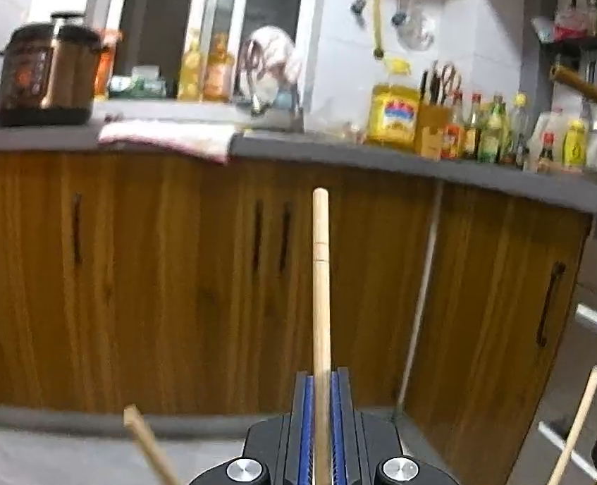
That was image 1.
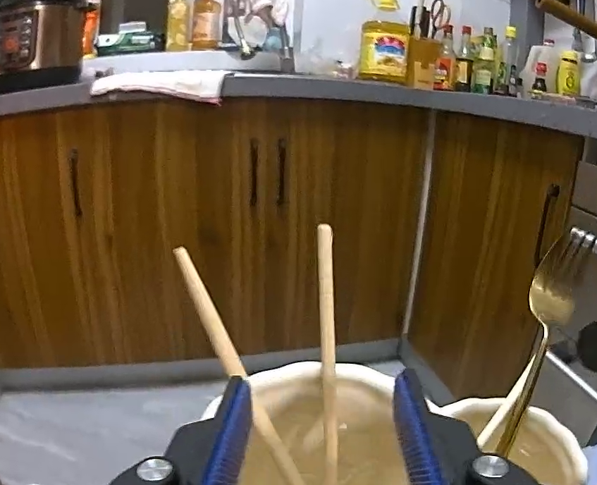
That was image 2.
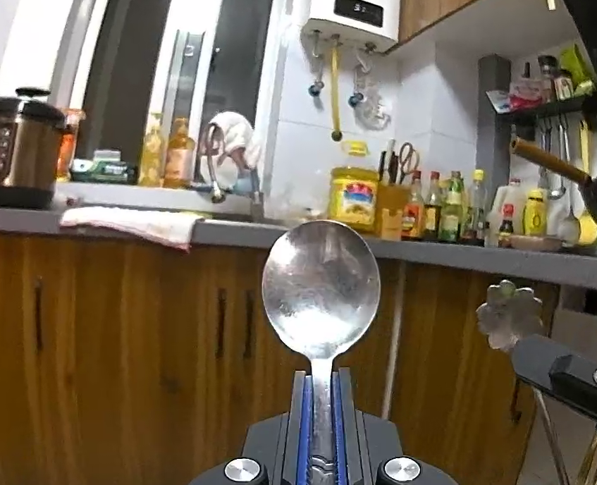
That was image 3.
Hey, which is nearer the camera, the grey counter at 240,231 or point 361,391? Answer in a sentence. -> The closer one is the grey counter at 240,231.
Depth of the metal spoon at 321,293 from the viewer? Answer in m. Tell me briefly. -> Around 0.144 m.
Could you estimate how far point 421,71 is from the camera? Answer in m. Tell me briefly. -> Close to 1.502 m.
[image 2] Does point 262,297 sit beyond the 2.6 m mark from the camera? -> No.
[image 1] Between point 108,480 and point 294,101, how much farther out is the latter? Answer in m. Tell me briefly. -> About 0.473 m.
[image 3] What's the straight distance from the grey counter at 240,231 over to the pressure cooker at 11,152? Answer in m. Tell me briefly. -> Looks like 0.584 m.
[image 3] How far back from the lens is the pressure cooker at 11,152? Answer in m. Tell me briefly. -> Somewhere near 0.836 m.
